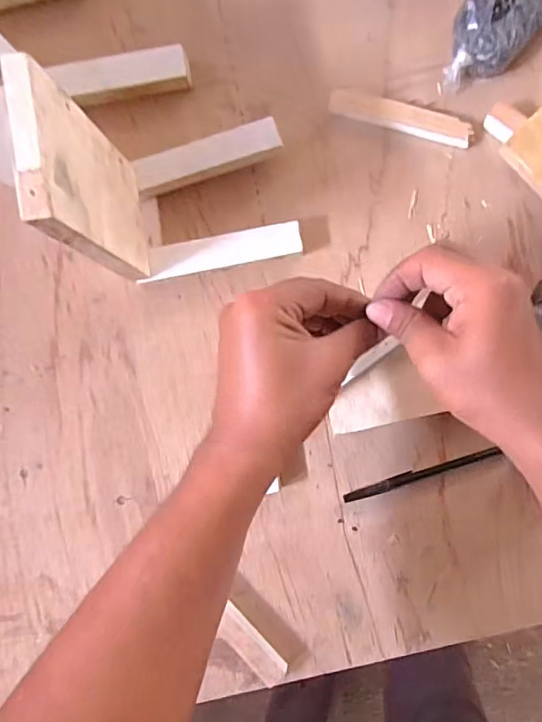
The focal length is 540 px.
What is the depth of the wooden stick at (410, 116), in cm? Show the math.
Edges: (330, 97), (473, 137)
Actual span ≈ 12.9 cm
Span in the image = √((473 - 330)² + (137 - 97)²) = 148 px
Distance from the camera = focal length × actual span / span in the image = 540 × 12.9 / 148 = 47.1 cm
